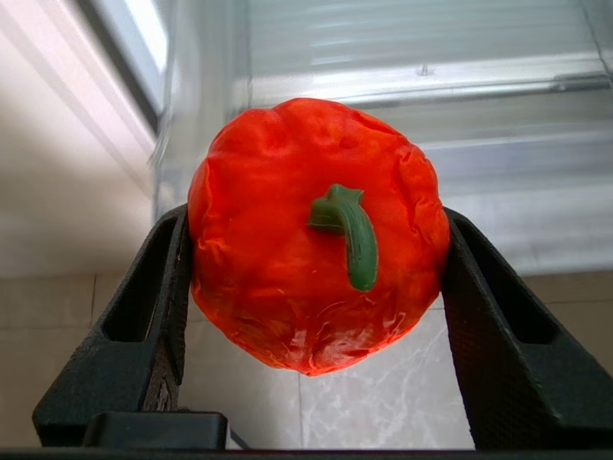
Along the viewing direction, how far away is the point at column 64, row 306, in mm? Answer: About 1197 mm.
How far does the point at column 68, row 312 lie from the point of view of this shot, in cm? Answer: 119.2 cm or so.
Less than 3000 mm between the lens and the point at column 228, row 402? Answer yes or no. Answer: Yes.
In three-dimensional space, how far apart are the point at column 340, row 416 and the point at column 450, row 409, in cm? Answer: Roughly 29.0 cm.
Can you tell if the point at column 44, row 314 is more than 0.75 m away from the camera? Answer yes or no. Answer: Yes.
